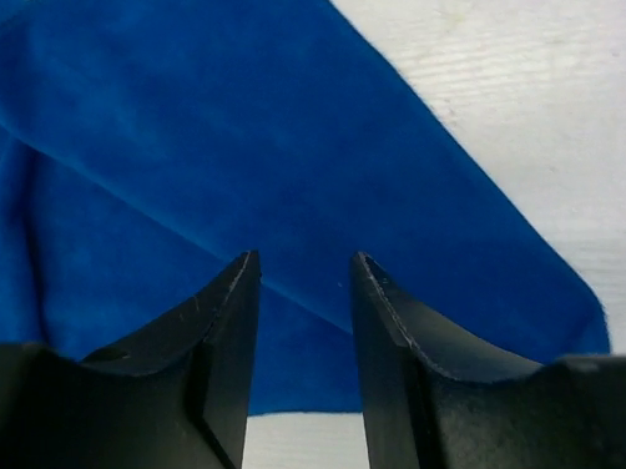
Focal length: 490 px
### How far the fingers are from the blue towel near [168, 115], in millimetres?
Around 131 millimetres to the blue towel near [168, 115].

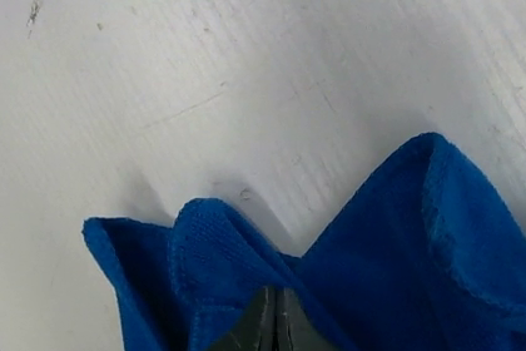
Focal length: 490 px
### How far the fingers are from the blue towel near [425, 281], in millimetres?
Around 45 millimetres to the blue towel near [425, 281].

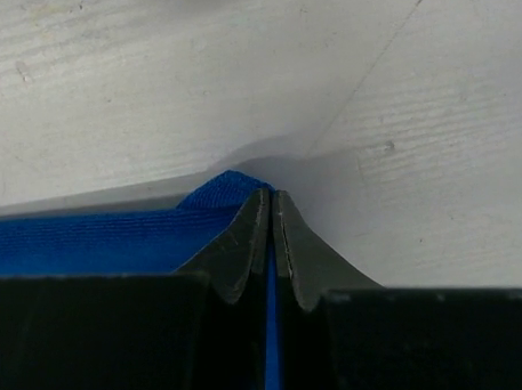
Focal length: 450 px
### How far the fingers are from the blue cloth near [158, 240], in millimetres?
Around 53 millimetres to the blue cloth near [158, 240].

